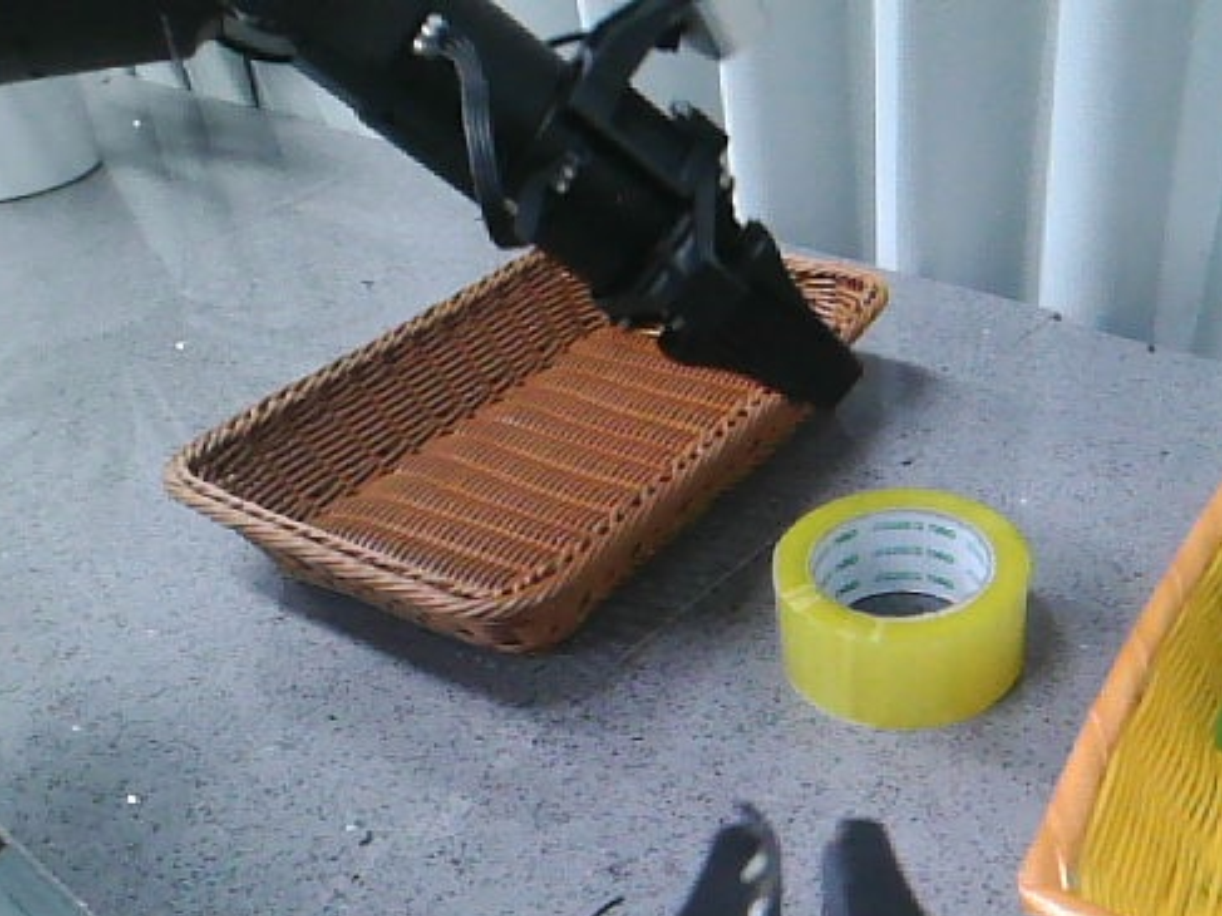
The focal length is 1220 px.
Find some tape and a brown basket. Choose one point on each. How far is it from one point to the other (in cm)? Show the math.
Tape: pixel (902, 583), depth ≈ 58.9 cm
Brown basket: pixel (470, 475), depth ≈ 68.2 cm
Gap in the image plane ≈ 23.8 cm
Depth gap = 68.2 − 58.9 = 9.3 cm
Distance = √(gap in the image plane² + depth gap²) = √(23.8² + 9.3²) = 25.6 cm
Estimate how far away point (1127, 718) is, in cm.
42.3
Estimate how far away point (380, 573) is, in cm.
52.3
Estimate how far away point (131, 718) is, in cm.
56.3
